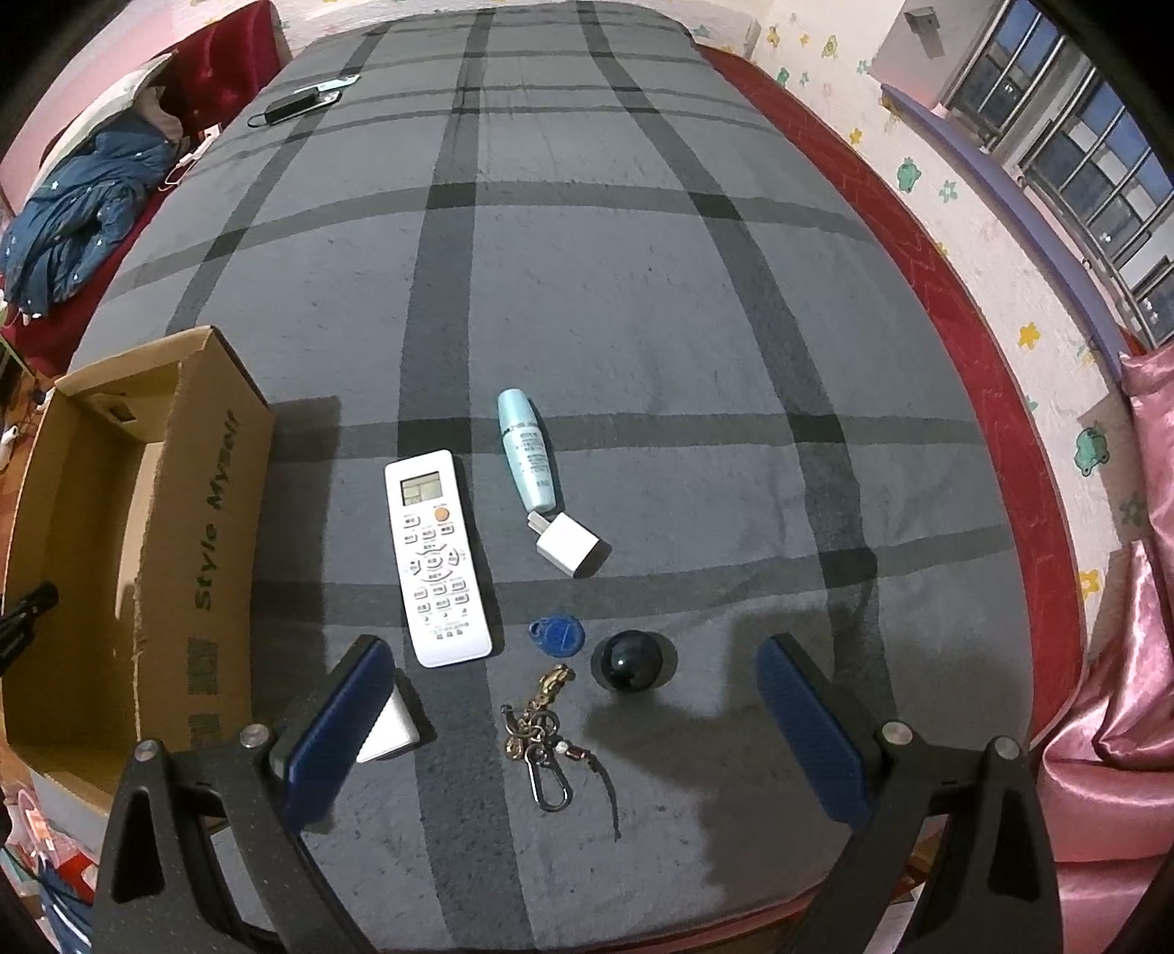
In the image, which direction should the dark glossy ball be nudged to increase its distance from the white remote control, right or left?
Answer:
right
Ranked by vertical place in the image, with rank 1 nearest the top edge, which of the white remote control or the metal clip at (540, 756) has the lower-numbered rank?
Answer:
the white remote control
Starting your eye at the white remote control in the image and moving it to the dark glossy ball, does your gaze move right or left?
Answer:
right
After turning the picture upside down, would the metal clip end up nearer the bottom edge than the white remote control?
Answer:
no
